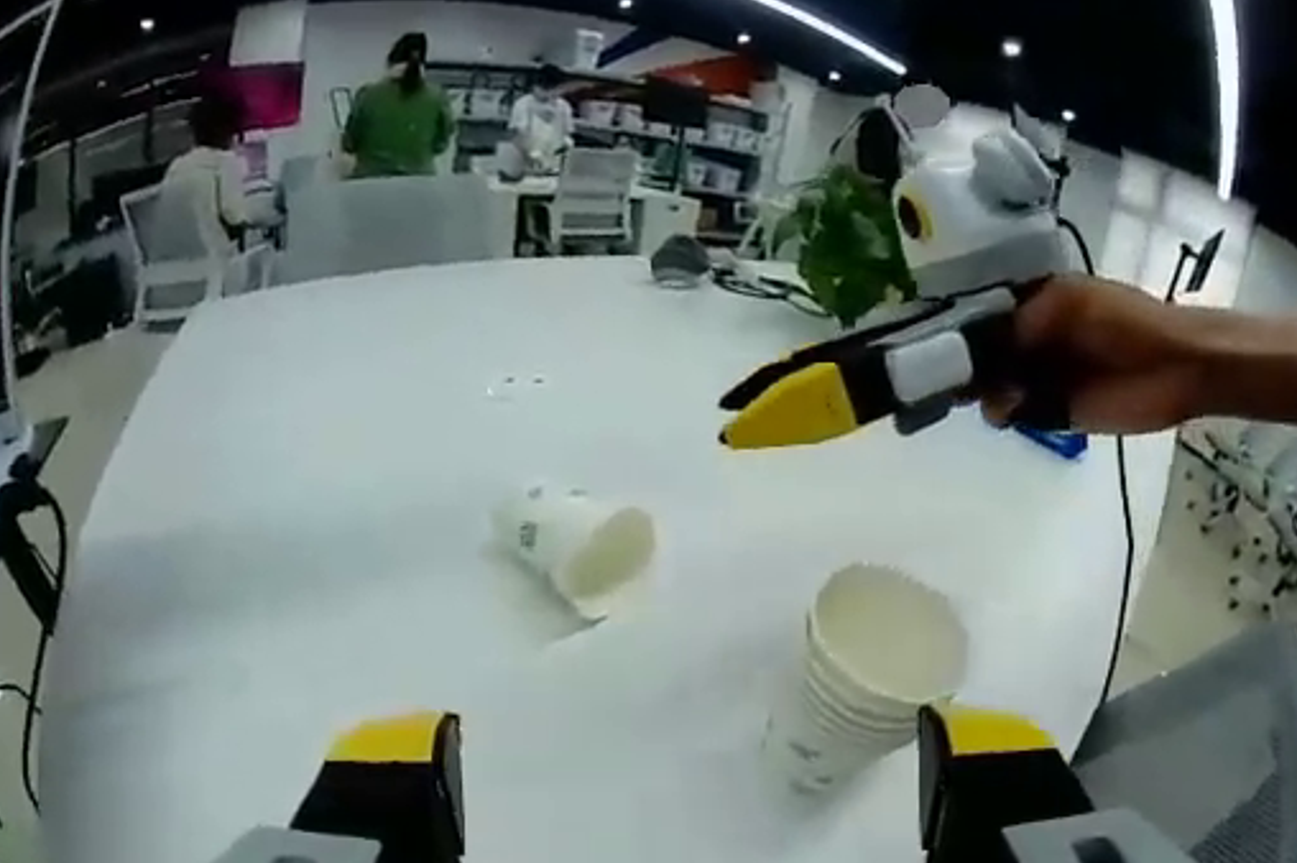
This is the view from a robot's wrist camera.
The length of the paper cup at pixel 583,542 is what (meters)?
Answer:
0.09 m end to end.
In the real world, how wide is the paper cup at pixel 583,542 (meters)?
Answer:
The paper cup at pixel 583,542: about 0.06 m.
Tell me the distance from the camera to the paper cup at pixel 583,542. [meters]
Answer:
Looks like 0.30 m.
